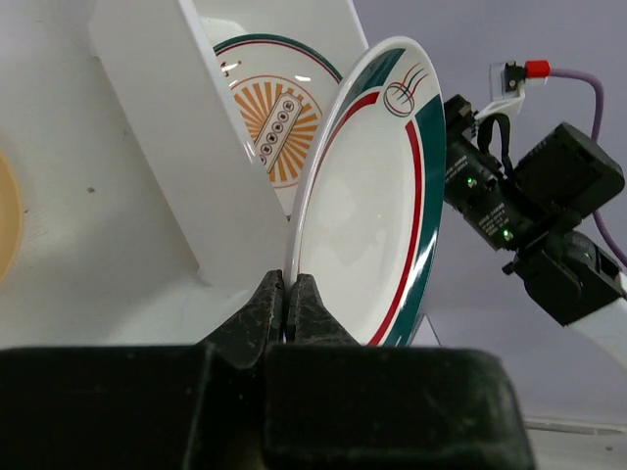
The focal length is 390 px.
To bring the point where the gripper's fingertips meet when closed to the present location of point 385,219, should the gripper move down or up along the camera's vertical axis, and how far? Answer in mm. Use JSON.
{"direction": "up", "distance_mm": 29}

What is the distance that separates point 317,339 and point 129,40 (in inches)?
13.22

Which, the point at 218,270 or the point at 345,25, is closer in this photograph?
the point at 218,270

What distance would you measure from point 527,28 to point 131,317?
0.590m

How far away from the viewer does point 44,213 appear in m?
0.317

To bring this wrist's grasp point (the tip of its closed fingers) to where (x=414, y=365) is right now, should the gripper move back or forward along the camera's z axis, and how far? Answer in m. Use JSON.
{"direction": "back", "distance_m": 0.116}

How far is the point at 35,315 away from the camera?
0.298 m

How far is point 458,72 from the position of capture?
56.1cm

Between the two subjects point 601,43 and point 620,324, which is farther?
point 601,43

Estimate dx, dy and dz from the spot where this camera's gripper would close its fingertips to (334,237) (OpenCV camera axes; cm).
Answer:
(2.1, -1.7, 5.6)

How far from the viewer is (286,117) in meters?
0.405

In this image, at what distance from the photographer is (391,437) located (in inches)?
1.18

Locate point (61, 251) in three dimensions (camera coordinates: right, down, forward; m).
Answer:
(-0.206, 0.010, 0.321)

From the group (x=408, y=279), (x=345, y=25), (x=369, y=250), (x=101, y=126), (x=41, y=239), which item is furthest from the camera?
(x=345, y=25)

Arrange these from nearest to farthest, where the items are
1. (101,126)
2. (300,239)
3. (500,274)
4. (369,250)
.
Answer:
(300,239), (369,250), (101,126), (500,274)

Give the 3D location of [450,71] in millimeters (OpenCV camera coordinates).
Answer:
(214, -247, 566)

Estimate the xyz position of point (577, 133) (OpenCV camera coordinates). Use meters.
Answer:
(0.233, -0.090, 0.326)

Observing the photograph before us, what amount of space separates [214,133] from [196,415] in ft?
0.923

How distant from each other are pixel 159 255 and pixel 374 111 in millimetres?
274

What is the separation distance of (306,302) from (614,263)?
387 millimetres

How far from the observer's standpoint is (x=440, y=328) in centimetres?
81.2

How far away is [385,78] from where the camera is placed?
193 millimetres

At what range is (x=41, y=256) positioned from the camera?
0.310 m

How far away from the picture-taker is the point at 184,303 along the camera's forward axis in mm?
399

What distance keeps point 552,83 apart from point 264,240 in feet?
1.546

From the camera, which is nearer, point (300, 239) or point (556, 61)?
point (300, 239)

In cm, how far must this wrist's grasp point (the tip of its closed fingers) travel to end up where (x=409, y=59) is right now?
13.0
